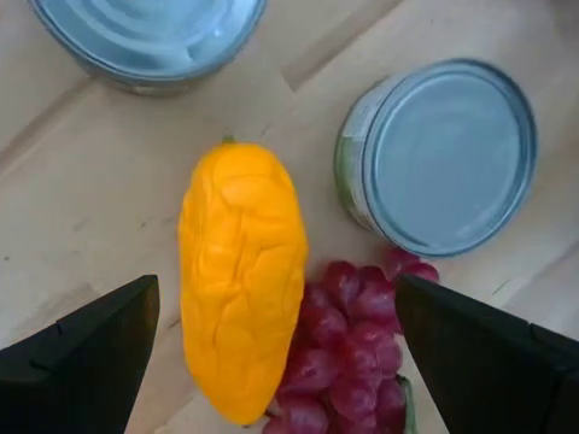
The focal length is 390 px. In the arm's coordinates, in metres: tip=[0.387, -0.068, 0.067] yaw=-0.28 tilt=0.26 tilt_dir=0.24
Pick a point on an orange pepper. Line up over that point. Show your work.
Orange pepper: pixel (241, 289)
Where the gripper would land: (253, 255)
Gap right in the image ≈ -0.004 m
Gap up in the image ≈ -0.013 m
Image right, in the arm's axes = (cos(yaw), sin(yaw)) = (cos(-0.28), sin(-0.28)) = (0.961, -0.276)
Image up, in the arm's axes = (-sin(yaw), cos(yaw)) = (0.276, 0.961)
Move = gap right × image right + gap up × image up = -0.004 × (0.961, -0.276) + (-0.013) × (0.276, 0.961) = (-0.007, -0.011) m
Target = tip + move = (0.387, -0.068) + (-0.007, -0.011) = (0.380, -0.079) m
Distance to move = √((-0.007)² + (-0.011)²) = 0.013 m
Lined up before moving (within 0.02 m)? 0.013 < 0.02, so yes
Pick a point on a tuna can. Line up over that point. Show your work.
Tuna can: pixel (442, 157)
Where the gripper would land: (253, 255)
Gap right in the image ≈ 0.088 m
Gap up in the image ≈ 0.033 m
Image right, in the arm's axes = (cos(yaw), sin(yaw)) = (cos(-0.28), sin(-0.28)) = (0.961, -0.276)
Image up, in the arm's axes = (-sin(yaw), cos(yaw)) = (0.276, 0.961)
Move = gap right × image right + gap up × image up = 0.088 × (0.961, -0.276) + 0.033 × (0.276, 0.961) = (0.094, 0.007) m
Target = tip + move = (0.387, -0.068) + (0.094, 0.007) = (0.481, -0.061) m
Distance to move = √(0.094² + 0.007²) = 0.094 m
Lined up before moving (within 0.02 m)? 0.094 ≥ 0.02, so no
